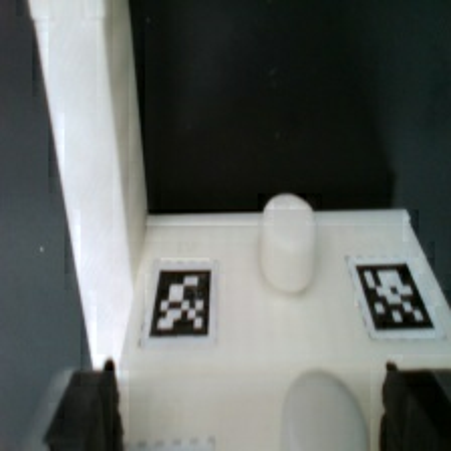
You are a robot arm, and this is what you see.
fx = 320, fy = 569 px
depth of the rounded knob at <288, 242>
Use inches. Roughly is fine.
4 in

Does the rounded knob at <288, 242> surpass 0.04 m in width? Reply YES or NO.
NO

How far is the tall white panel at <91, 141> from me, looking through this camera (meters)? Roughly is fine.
0.10 m

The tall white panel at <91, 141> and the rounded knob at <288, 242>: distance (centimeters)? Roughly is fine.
7 cm

